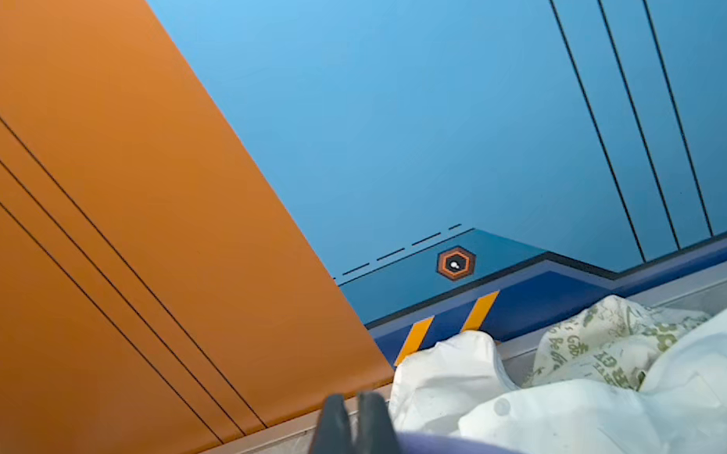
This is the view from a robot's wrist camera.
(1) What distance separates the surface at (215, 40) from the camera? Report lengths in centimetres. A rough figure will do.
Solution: About 47 centimetres
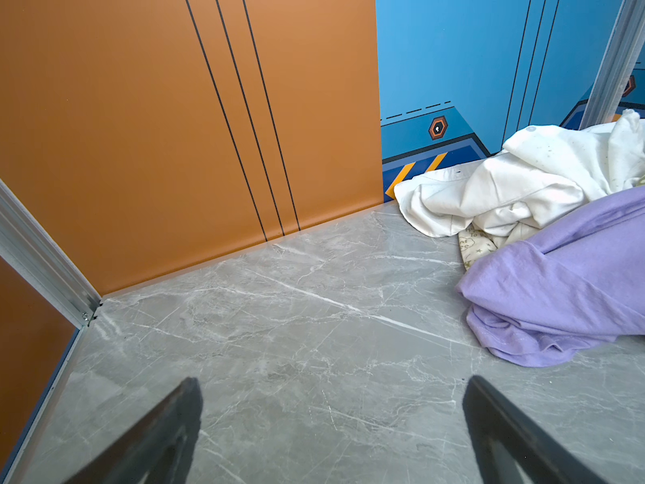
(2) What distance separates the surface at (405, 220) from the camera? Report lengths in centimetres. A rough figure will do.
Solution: About 52 centimetres
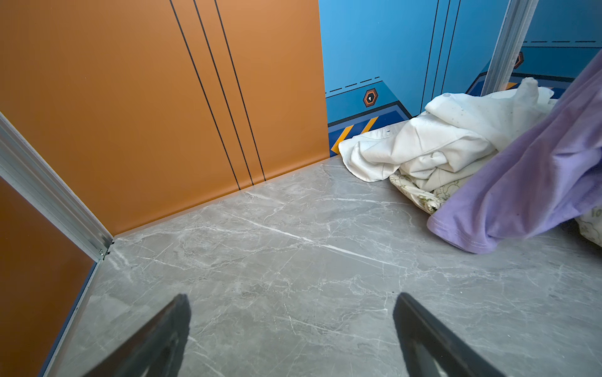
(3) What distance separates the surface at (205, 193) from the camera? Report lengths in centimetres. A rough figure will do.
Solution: About 55 centimetres
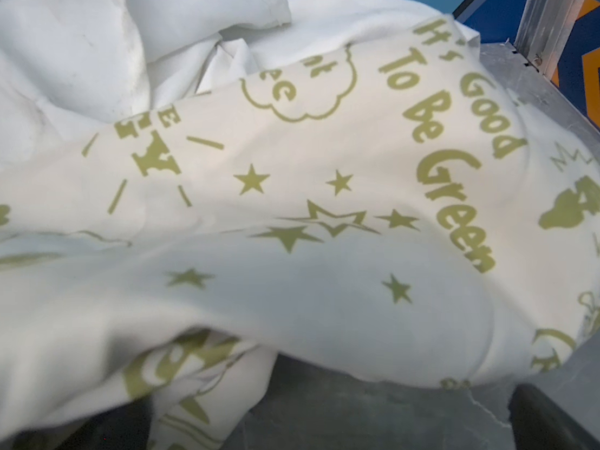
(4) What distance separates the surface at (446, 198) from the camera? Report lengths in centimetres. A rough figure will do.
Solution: About 10 centimetres
